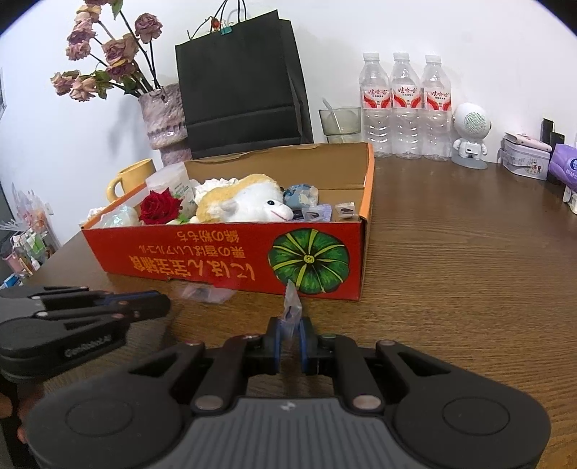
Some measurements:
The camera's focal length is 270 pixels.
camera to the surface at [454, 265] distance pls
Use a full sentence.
From the lens, the surface at [454, 265] is about 21.8 centimeters away.
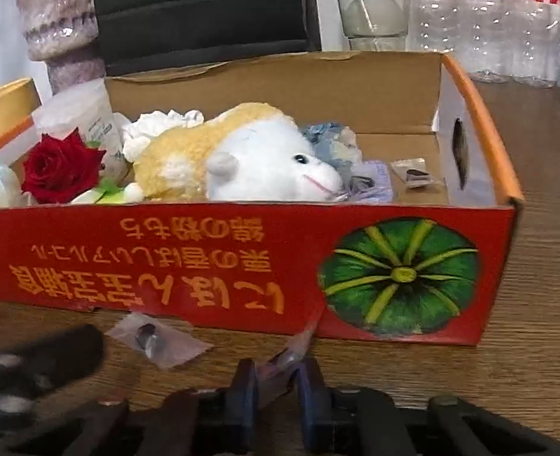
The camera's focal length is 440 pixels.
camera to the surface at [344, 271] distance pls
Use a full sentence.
From the lens, the surface at [344, 271] is about 16.0 centimeters away.
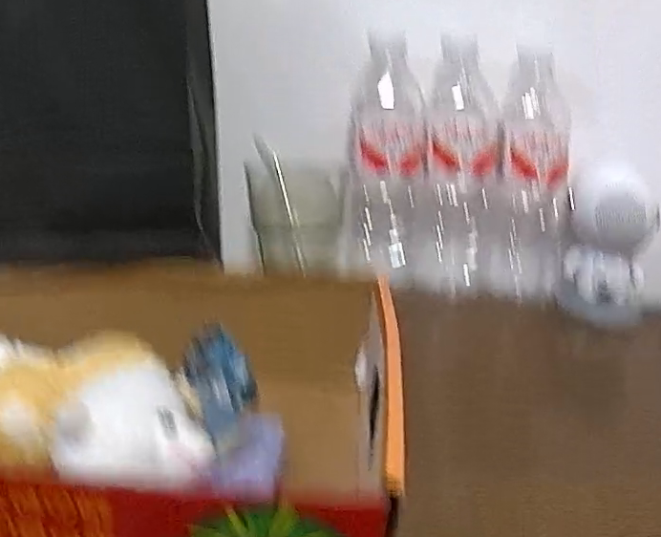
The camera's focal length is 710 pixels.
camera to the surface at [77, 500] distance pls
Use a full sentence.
From the lens, the surface at [77, 500] is about 20.5 centimeters away.
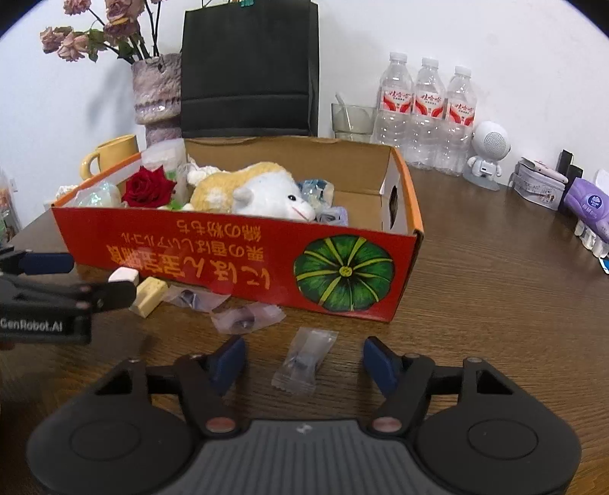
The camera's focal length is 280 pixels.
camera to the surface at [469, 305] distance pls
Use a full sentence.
From the lens, the surface at [469, 305] is about 20.4 centimeters away.
